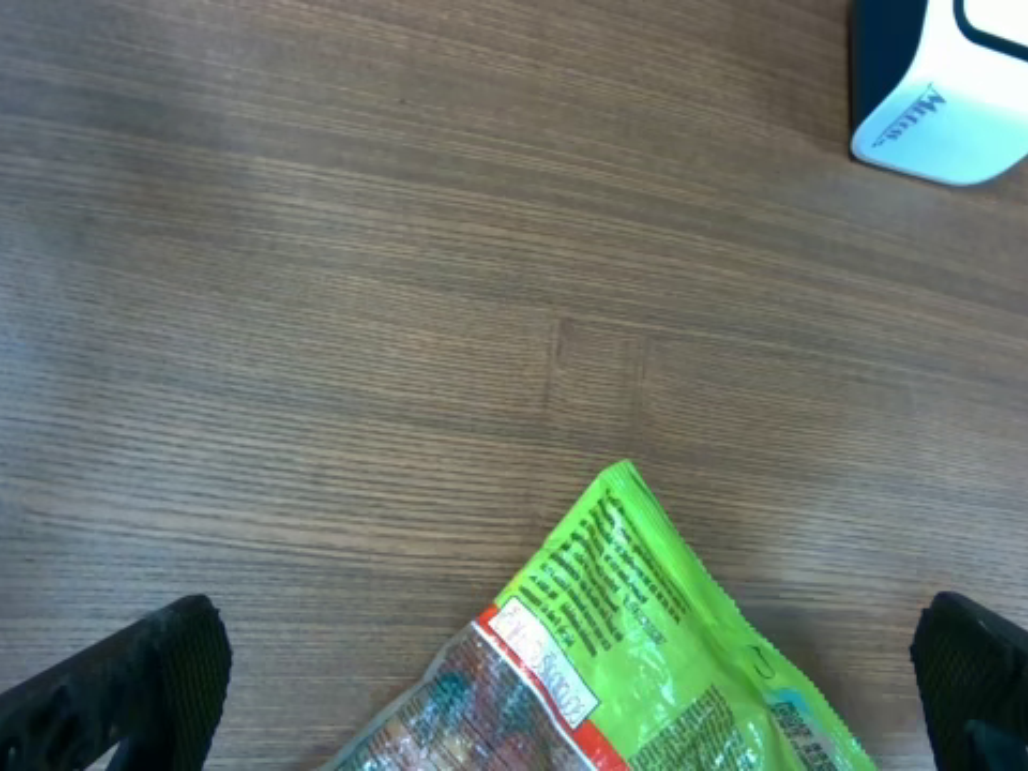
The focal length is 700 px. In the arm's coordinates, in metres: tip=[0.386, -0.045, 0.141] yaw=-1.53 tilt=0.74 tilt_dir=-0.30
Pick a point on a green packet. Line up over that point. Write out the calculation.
Green packet: at (609, 673)
Spot straight below the gripper: (439, 585)
Gap right in the image: about 0.054 m
Gap up in the image: about -0.027 m
Image right, in the arm's axes = (cos(yaw), sin(yaw)) = (cos(-1.53), sin(-1.53)) = (0.041, -0.999)
Image up, in the arm's axes = (-sin(yaw), cos(yaw)) = (0.999, 0.041)
Move = gap right * image right + gap up * image up = 0.054 * (0.041, -0.999) + (-0.027) * (0.999, 0.041) = (-0.025, -0.055) m
Target = tip + move = (0.386, -0.045) + (-0.025, -0.055) = (0.361, -0.100) m
Length of the move = sqrt((-0.025)^2 + (-0.055)^2) = 0.060 m
Lined up already (within 0.02 m)? 0.060 >= 0.02, so no
